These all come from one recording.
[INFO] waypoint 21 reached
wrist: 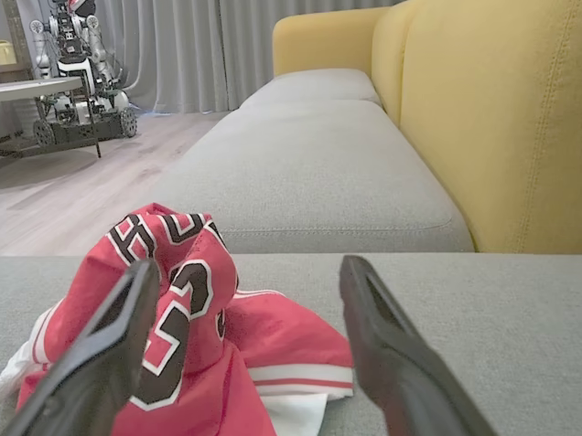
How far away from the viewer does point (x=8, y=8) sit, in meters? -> 3.061 m
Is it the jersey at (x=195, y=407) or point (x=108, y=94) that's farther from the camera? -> Point (x=108, y=94)
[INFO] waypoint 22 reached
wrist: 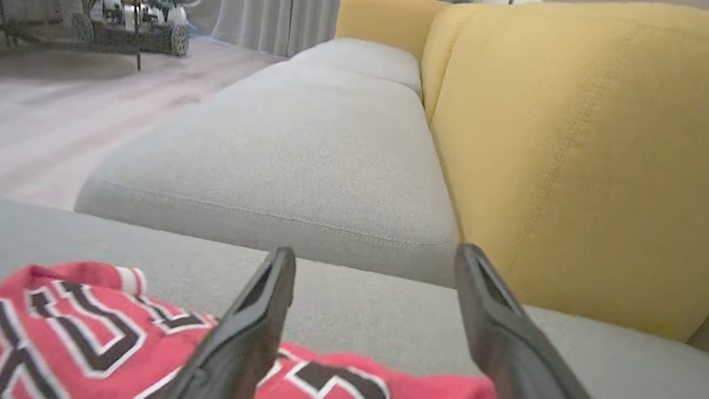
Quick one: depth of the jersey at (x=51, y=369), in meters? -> 0.141 m
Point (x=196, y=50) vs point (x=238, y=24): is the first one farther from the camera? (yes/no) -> No
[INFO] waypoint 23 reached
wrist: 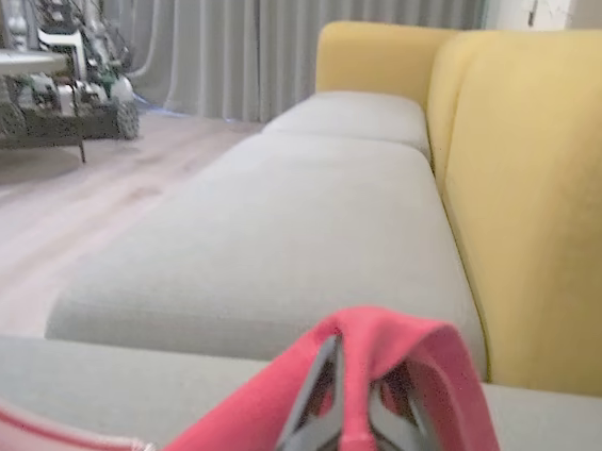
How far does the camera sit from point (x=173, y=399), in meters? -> 0.420 m
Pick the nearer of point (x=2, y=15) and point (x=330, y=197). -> Point (x=330, y=197)
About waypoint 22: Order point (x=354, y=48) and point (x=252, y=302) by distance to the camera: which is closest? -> Point (x=252, y=302)
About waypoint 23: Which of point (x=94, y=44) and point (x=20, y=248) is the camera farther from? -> Point (x=94, y=44)
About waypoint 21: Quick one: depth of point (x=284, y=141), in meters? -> 0.994 m
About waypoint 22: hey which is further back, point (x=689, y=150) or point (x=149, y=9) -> Point (x=149, y=9)
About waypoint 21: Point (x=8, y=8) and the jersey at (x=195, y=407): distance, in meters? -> 3.815 m
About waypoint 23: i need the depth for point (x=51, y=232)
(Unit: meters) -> 1.789 m
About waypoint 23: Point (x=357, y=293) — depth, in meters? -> 0.658 m
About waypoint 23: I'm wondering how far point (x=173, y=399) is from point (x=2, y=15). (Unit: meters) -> 3.491 m
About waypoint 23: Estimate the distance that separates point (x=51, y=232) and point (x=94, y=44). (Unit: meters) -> 1.563 m
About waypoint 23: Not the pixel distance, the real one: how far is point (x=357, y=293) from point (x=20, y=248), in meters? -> 1.354 m
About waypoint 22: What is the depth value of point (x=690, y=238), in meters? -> 0.437 m
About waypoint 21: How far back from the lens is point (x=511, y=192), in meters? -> 0.609 m
